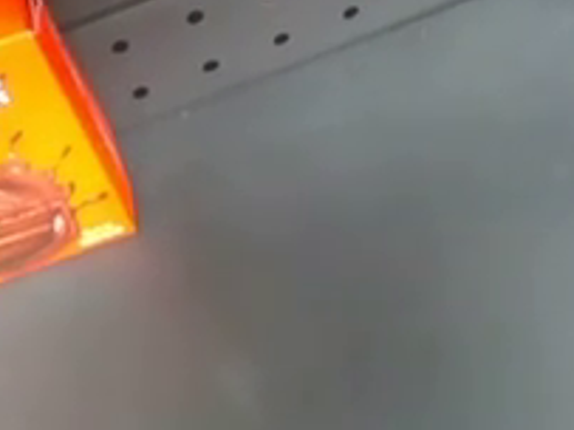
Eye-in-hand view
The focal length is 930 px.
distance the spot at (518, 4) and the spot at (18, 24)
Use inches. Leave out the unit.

7.2

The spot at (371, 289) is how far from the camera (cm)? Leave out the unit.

27.7

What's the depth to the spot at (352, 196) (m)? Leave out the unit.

0.291

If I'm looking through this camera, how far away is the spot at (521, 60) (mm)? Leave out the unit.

309

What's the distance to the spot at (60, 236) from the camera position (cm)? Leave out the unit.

27.2

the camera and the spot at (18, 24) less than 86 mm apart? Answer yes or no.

no

